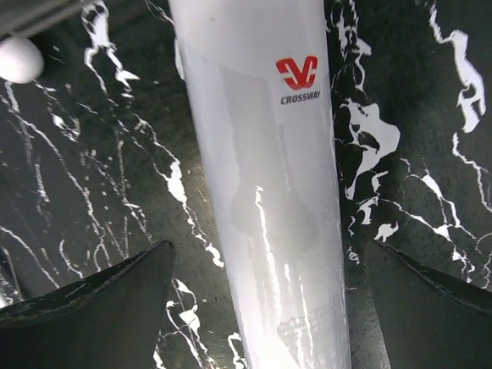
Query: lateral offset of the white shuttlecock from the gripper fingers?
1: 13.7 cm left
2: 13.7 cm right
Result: 1
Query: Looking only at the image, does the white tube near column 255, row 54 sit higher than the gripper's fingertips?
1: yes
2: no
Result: 1
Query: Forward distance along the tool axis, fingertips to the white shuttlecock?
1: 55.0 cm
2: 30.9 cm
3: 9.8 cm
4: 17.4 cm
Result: 3
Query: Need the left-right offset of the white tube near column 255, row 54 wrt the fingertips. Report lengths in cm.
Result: 0.5 cm left
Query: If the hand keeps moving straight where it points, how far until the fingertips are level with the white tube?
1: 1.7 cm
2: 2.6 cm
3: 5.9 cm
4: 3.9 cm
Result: 4
